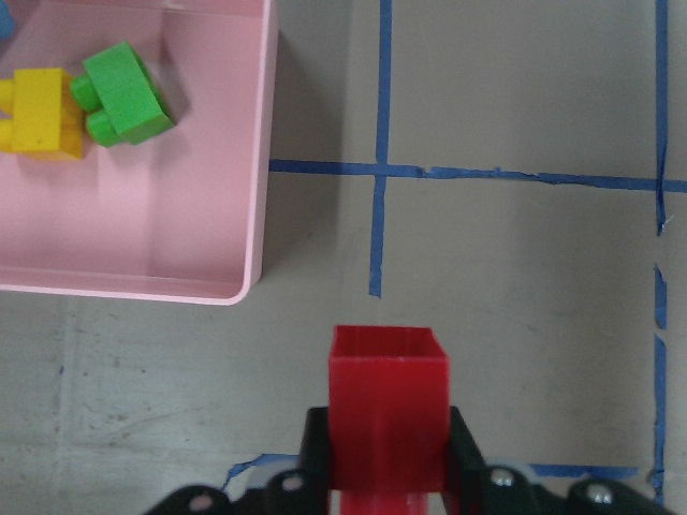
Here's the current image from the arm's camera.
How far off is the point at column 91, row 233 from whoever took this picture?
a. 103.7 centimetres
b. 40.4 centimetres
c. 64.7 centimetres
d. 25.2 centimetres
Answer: b
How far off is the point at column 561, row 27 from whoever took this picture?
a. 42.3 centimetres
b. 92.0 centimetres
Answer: a
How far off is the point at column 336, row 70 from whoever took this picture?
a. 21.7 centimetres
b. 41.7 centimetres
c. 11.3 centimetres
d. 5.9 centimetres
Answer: b
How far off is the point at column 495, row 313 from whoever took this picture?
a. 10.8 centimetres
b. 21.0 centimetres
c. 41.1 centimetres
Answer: c
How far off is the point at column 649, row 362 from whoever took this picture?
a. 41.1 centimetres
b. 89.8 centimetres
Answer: a
